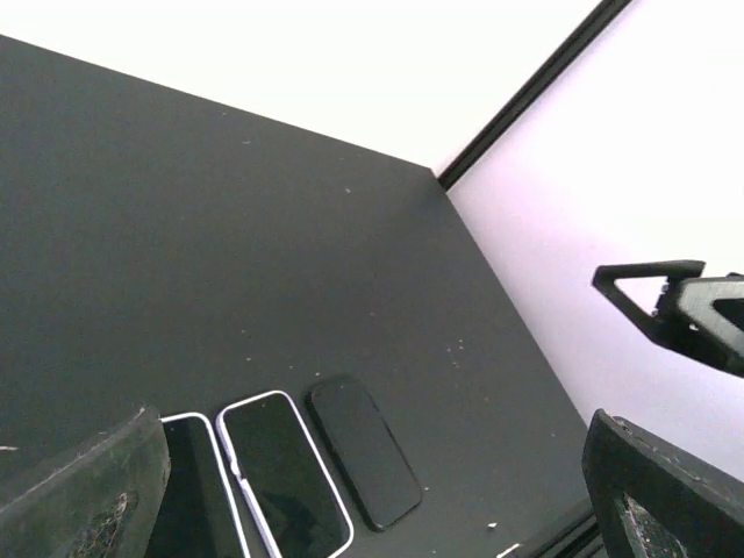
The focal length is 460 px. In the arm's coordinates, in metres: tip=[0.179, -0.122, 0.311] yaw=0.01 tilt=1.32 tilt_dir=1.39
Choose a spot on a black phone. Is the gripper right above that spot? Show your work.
Black phone: pixel (363, 446)
Spot straight below the gripper: below the picture
Offset right in the picture ~ 0.199 m
Offset up in the picture ~ 0.177 m
Picture right, in the arm's axes = (cos(yaw), sin(yaw)) = (cos(0.01), sin(0.01)) = (1.000, 0.010)
Picture up, in the arm's axes = (-sin(yaw), cos(yaw)) = (-0.010, 1.000)
Move = offset right * picture right + offset up * picture up = 0.199 * (1.000, 0.010) + 0.177 * (-0.010, 1.000) = (0.197, 0.179) m
Target = tip + move = (0.179, -0.122) + (0.197, 0.179) = (0.376, 0.057) m
Length of the move = sqrt(0.197**2 + 0.179**2) = 0.266 m
Lined up (within 0.02 m)? 0.266 >= 0.02, so no
